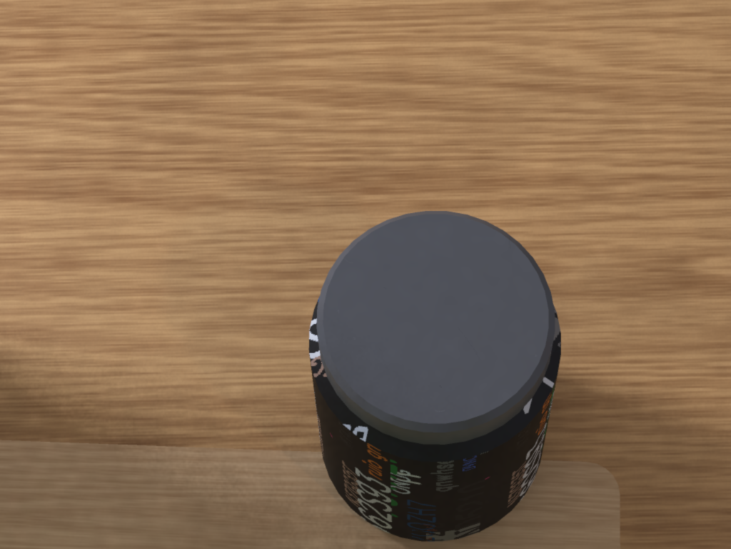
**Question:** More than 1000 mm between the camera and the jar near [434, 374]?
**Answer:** Nope

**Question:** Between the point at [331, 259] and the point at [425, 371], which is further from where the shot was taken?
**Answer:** The point at [331, 259] is further away.

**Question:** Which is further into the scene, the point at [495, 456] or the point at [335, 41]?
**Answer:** The point at [335, 41] is deeper.

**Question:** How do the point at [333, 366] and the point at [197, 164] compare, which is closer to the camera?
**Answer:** The point at [333, 366].

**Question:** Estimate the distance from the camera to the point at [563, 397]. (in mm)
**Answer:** About 711 mm.

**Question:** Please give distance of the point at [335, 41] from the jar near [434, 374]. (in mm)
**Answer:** About 211 mm.

